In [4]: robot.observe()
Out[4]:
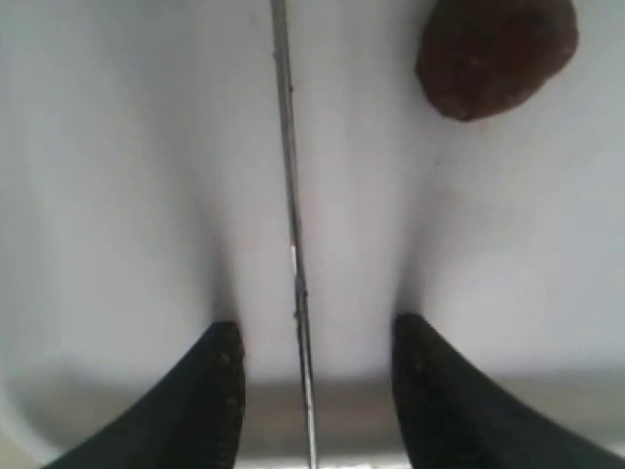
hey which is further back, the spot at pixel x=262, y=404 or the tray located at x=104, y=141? Out of the spot at pixel x=262, y=404 and the tray located at x=104, y=141, the one further from the camera is the spot at pixel x=262, y=404.
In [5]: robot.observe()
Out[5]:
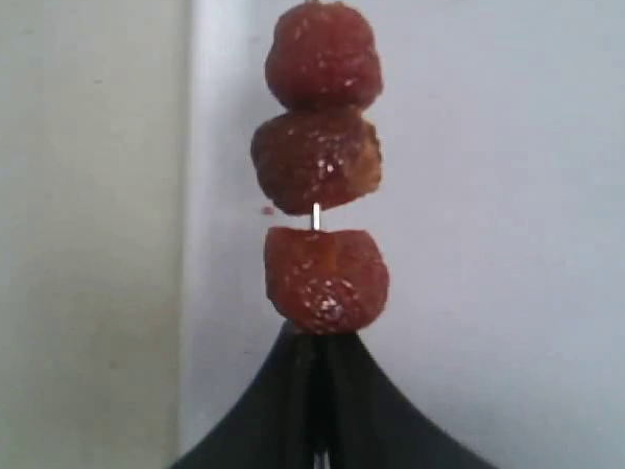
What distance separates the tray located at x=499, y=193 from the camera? As far as I can tell, the tray located at x=499, y=193 is 130 millimeters from the camera.
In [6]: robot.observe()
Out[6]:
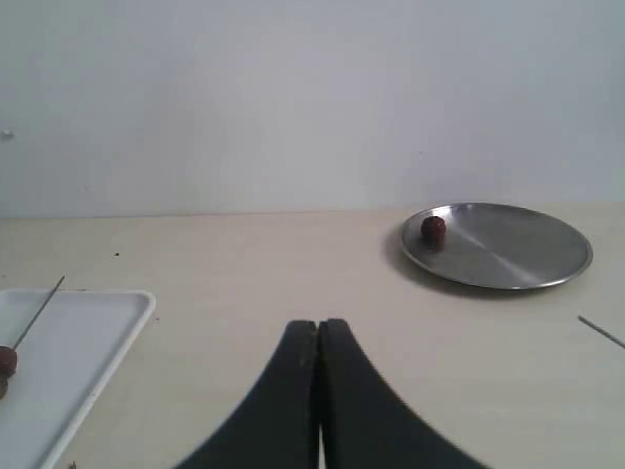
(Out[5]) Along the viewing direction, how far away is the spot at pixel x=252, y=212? The picture puts the spot at pixel x=252, y=212 at a depth of 178 millimeters.
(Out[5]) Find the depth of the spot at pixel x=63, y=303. The distance between the lens and the spot at pixel x=63, y=303 is 253 millimeters.
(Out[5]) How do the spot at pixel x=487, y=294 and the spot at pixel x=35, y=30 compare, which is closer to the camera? Between the spot at pixel x=487, y=294 and the spot at pixel x=35, y=30, the lens is nearest to the spot at pixel x=487, y=294.
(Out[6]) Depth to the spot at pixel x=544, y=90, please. The spot at pixel x=544, y=90 is at a depth of 629 millimeters.
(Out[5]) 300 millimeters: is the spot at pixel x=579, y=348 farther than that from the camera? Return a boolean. False
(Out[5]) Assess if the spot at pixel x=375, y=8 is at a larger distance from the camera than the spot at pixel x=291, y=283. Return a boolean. True
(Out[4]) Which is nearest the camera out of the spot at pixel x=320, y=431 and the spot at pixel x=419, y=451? Looking at the spot at pixel x=320, y=431 and the spot at pixel x=419, y=451, what sits nearer the lens is the spot at pixel x=419, y=451.
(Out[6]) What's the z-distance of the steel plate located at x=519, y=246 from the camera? Looking through the camera, the steel plate located at x=519, y=246 is about 597 millimeters away.
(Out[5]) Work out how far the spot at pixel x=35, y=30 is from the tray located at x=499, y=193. The spot at pixel x=35, y=30 and the tray located at x=499, y=193 sit about 252 millimeters from each other.
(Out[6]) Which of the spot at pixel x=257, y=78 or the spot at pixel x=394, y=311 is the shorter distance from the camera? When the spot at pixel x=257, y=78 and the spot at pixel x=394, y=311 are compared by distance to the camera, the closer is the spot at pixel x=394, y=311.
